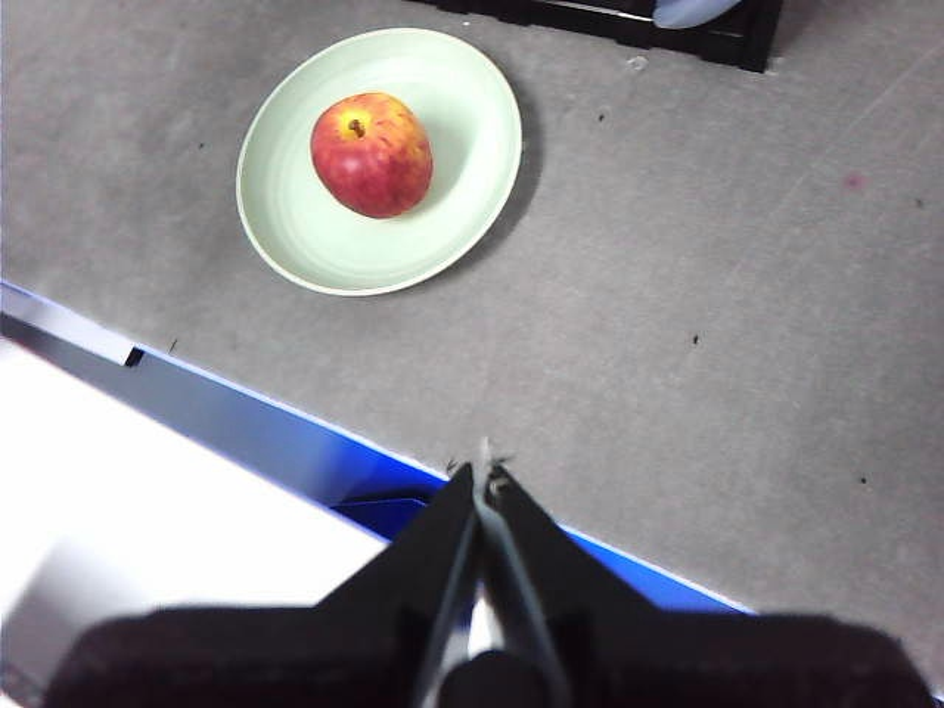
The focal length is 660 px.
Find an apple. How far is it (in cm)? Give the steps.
Position in the image: (372, 155)
Edges: (326, 187), (420, 124)
Span in the image = sqrt((420 - 326)**2 + (187 - 124)**2) = 113 px
Actual span ~ 7.0 cm
Distance = focal length * actual span / span in the image = 660 * 7.0 / 113 = 40.9 cm
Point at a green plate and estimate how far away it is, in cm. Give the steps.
Position in the image: (329, 250)
Edges: (244, 229), (512, 95)
Span in the image = sqrt((512 - 244)**2 + (229 - 95)**2) = 300 px
Actual span ~ 20.0 cm
Distance = focal length * actual span / span in the image = 660 * 20.0 / 300 = 44.0 cm
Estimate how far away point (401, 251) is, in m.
0.444
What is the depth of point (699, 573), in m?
0.355
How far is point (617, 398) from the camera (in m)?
0.391
